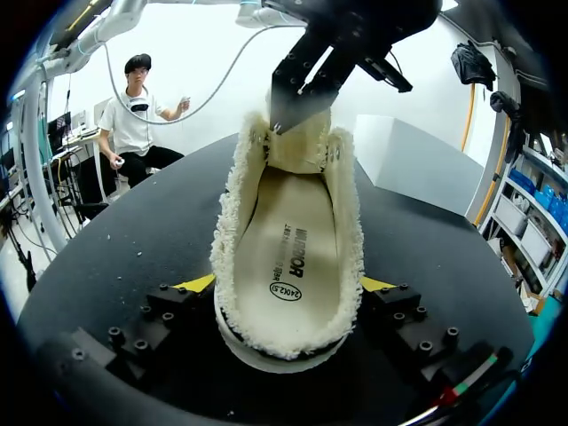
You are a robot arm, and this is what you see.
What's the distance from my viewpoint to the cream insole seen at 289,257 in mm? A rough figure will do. 112 mm
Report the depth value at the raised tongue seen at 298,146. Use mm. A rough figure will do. 146 mm
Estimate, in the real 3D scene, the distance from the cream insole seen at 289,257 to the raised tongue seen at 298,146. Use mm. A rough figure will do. 88 mm
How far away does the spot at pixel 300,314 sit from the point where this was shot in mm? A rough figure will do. 78 mm
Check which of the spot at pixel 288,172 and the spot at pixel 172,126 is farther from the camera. the spot at pixel 172,126
